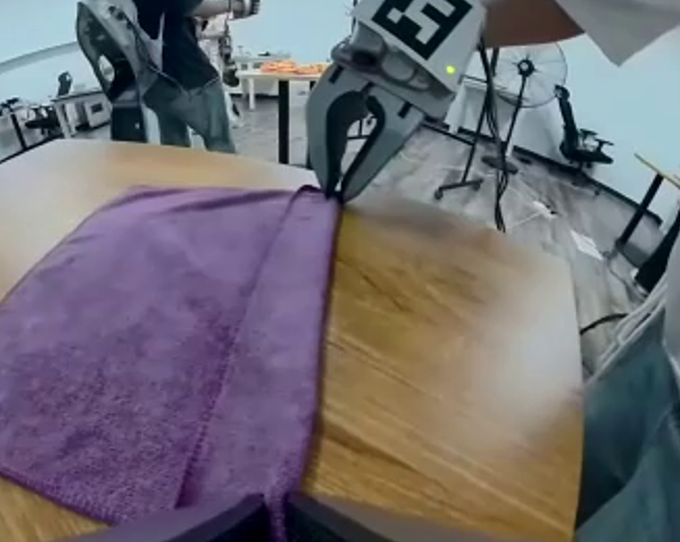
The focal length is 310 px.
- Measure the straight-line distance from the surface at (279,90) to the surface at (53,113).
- 3560 millimetres
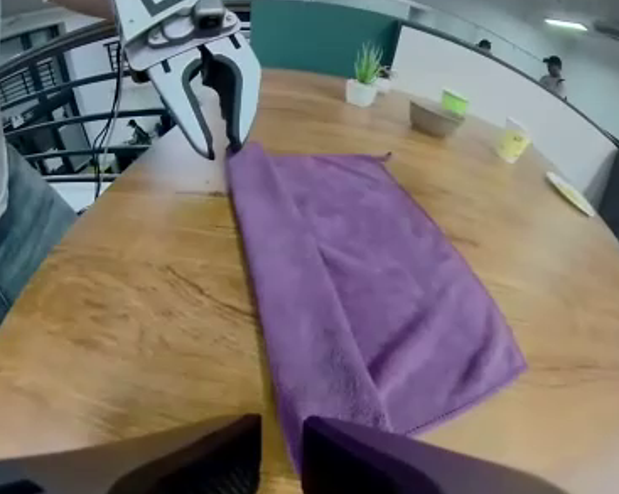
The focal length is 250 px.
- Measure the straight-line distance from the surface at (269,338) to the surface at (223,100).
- 248 millimetres
